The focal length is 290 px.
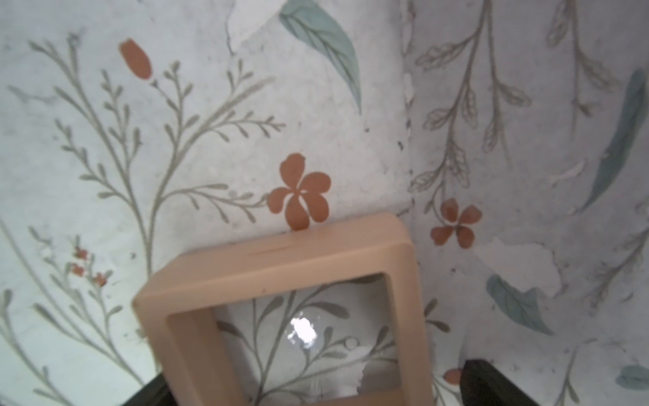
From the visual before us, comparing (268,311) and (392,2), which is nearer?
(392,2)

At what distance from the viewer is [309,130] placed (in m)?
0.08

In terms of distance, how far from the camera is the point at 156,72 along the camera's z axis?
0.08 meters

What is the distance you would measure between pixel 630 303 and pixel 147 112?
155 millimetres

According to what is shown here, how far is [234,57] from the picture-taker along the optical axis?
7.5 centimetres

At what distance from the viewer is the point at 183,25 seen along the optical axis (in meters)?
0.07

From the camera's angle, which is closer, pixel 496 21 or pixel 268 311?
pixel 496 21

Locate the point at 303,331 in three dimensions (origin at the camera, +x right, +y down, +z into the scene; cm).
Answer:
(-0.7, 3.9, 9.3)

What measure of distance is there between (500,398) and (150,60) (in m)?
0.12

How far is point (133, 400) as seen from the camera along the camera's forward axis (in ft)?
0.27

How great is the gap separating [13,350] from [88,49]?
0.10 meters

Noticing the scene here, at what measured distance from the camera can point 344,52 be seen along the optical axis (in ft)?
0.24

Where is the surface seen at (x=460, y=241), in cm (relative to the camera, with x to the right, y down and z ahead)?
(4.1, 1.1, 8.5)

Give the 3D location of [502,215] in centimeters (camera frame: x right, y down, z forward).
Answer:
(5.2, 0.3, 8.2)

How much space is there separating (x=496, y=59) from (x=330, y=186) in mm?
53

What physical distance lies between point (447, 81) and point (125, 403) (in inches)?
4.76

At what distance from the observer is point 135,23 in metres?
0.07

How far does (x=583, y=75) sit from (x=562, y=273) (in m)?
0.05

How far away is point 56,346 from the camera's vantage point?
0.324 ft

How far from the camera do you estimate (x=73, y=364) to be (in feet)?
0.33
